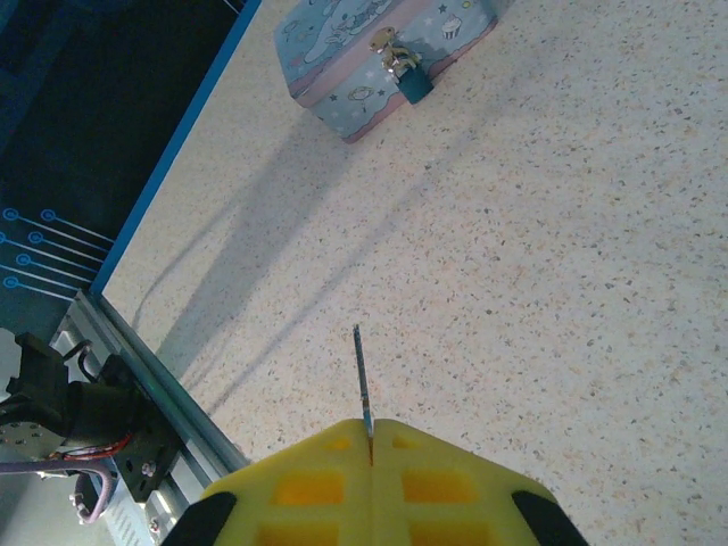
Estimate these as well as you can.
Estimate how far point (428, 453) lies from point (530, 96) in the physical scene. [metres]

0.319m.

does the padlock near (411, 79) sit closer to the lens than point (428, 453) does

No.

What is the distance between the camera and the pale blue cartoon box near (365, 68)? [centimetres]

36.6cm.

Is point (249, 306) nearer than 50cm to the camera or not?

Yes.

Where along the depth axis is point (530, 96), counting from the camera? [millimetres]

326mm.

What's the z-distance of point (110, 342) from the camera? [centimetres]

57.6cm.

